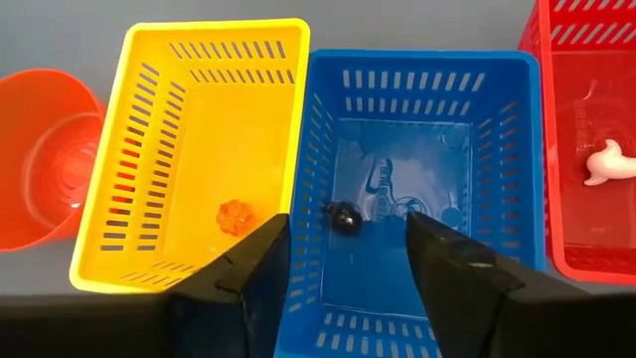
Query: Determine whether the dark trinket is within 6 centimeters of the end-effector fingertips. Write 1 for yes and 0 for no.
Result: 0
